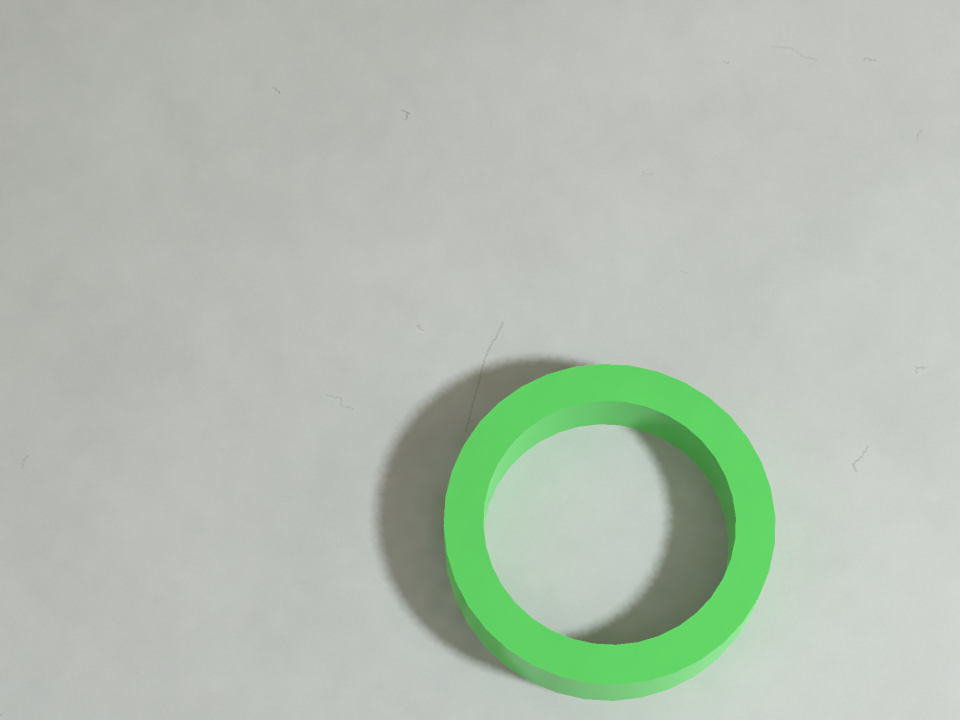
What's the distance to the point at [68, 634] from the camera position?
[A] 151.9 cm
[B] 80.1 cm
B
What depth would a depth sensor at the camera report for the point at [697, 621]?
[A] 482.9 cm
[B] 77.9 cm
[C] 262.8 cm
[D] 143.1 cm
B
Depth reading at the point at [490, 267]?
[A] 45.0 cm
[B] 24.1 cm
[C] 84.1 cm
C
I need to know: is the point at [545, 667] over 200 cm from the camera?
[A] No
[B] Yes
A
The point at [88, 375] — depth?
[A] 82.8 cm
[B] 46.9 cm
A
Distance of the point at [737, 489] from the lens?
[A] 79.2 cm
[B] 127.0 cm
A
